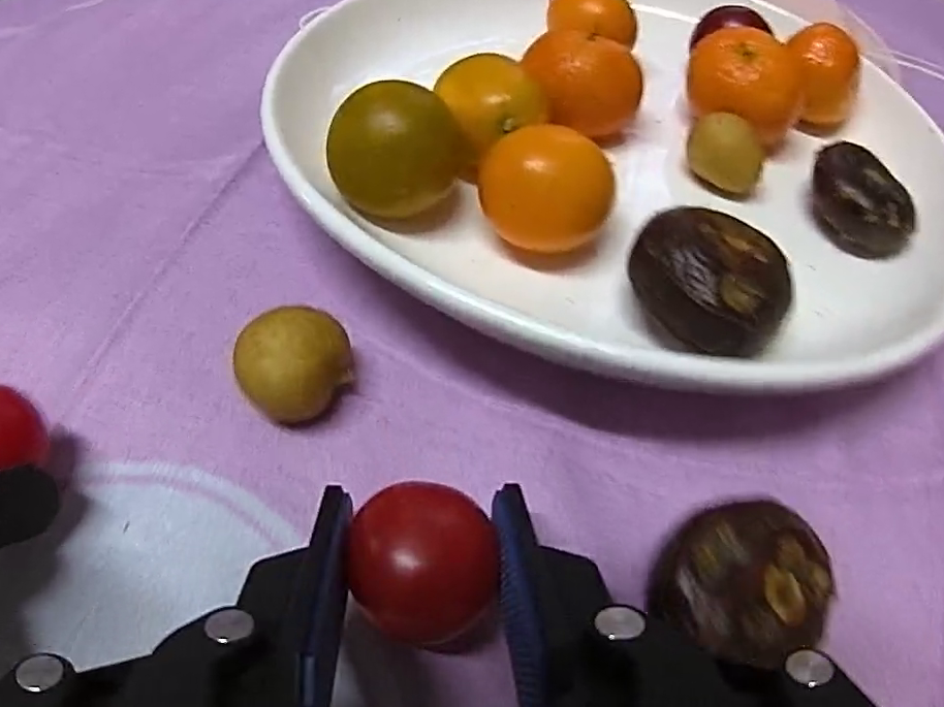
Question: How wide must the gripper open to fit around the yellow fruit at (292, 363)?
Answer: Around 2.8 centimeters across.

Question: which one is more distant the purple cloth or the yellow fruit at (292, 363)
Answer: The purple cloth is deeper.

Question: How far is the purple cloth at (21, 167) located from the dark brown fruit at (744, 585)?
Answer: It's about 30.0 centimeters.

